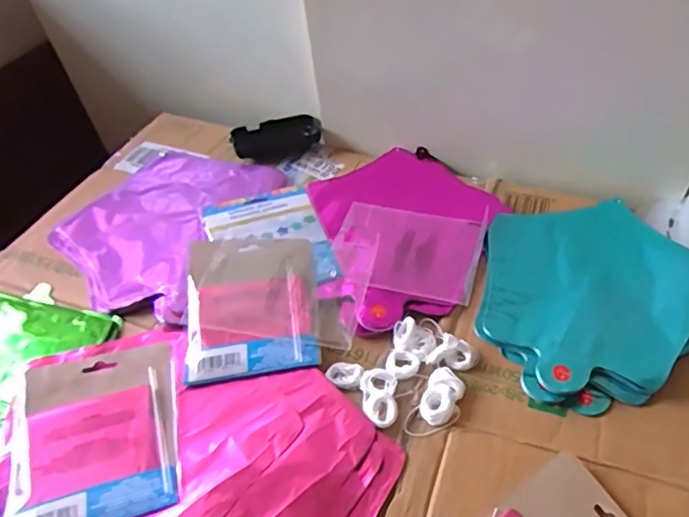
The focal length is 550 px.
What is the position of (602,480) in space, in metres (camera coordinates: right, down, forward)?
(0.203, 0.174, 0.406)

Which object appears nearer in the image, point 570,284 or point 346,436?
point 346,436

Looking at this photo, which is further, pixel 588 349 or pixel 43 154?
pixel 43 154

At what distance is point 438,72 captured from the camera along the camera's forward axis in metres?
0.638

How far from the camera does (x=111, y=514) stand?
42.4 cm

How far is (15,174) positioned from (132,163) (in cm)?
27.3

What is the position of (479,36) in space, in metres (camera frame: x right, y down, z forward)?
(0.155, -0.254, 0.605)

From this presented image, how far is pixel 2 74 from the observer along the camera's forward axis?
39.37 inches

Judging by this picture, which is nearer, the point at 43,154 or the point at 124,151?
the point at 124,151

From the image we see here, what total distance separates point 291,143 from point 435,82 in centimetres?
21.3

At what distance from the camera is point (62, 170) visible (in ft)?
3.315

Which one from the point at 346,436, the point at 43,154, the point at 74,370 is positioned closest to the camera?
the point at 346,436

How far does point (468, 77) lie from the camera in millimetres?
634

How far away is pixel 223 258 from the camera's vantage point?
1.862ft

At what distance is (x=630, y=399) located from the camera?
0.446 m

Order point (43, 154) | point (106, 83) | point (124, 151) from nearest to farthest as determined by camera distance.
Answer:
point (124, 151)
point (43, 154)
point (106, 83)

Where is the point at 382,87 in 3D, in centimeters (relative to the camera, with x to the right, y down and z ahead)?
(5.0, -21.2, 67.3)

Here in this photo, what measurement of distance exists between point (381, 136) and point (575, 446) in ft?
1.466

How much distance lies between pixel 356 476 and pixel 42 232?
478 mm

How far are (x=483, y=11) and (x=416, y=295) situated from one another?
0.325 meters

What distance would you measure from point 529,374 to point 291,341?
214 millimetres

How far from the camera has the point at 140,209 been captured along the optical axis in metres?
0.667

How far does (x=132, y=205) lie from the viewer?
67.6cm
